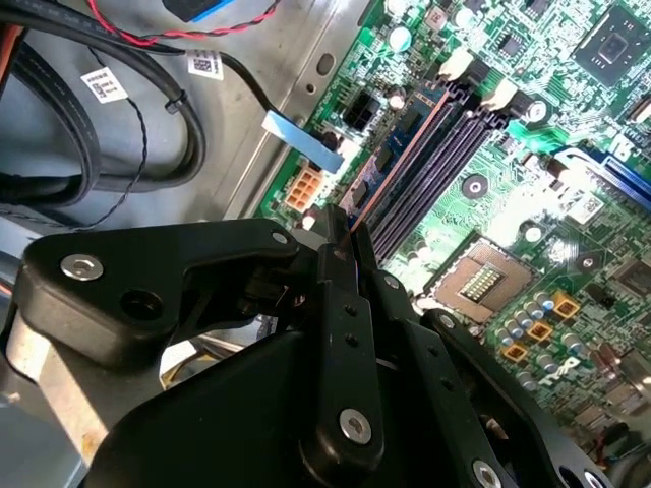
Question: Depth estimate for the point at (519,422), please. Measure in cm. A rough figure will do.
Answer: 9 cm

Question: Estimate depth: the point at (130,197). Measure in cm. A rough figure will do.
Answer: 21 cm

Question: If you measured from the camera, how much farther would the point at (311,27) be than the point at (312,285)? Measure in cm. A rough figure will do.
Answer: 6 cm

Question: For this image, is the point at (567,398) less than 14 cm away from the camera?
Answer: No

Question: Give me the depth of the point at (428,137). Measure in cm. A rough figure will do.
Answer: 17 cm

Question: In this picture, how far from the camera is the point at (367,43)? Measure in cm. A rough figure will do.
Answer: 16 cm

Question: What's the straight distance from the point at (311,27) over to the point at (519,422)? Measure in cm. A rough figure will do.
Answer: 16 cm

